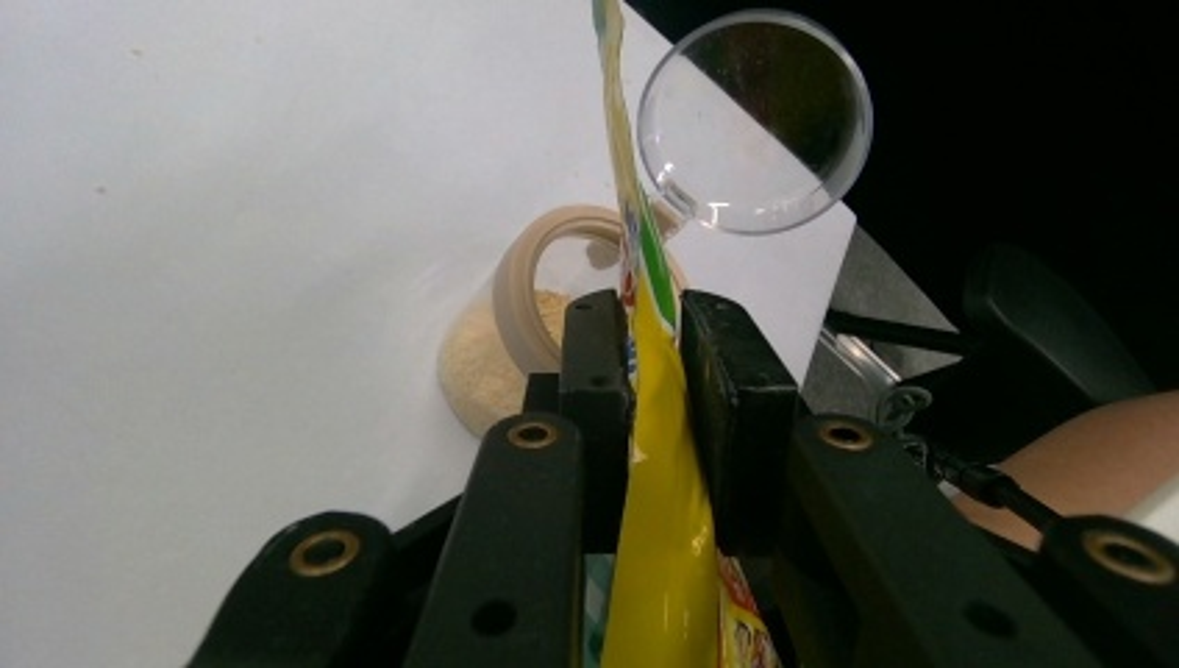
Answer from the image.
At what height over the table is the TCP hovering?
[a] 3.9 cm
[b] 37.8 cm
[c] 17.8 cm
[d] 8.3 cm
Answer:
[c]
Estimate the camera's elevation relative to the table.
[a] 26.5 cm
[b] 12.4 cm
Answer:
[a]
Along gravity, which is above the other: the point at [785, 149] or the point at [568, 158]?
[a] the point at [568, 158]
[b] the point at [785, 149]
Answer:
[b]
